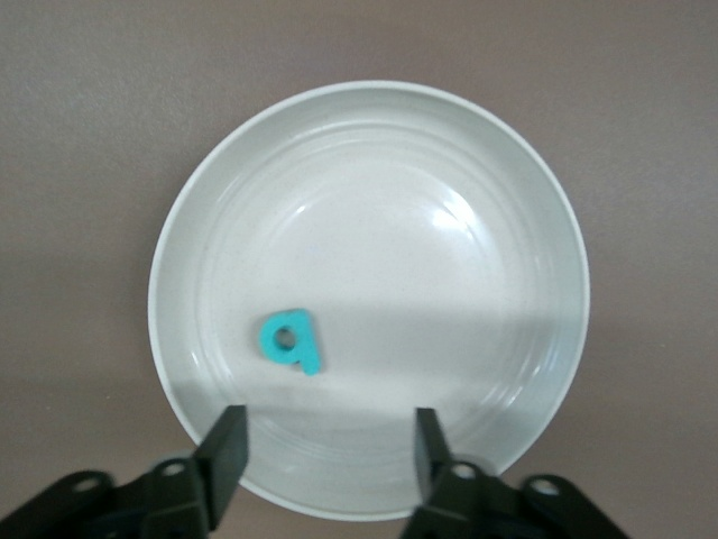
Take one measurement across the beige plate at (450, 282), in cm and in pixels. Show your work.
Actual span: about 19.8 cm
Opposite edges: (165, 391), (570, 205)
Span in the image = sqrt((570 - 165)^2 + (391 - 205)^2) = 446 px
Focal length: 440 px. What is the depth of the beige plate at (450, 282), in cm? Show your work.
Depth = focal length * actual span / span in the image = 440 * 19.8 / 446 = 19.5 cm
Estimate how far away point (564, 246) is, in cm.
20.3
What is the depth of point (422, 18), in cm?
20.5
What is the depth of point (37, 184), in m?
0.193
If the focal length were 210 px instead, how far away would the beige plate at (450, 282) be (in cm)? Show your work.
Depth = focal length * actual span / span in the image = 210 * 19.8 / 446 = 9.3 cm
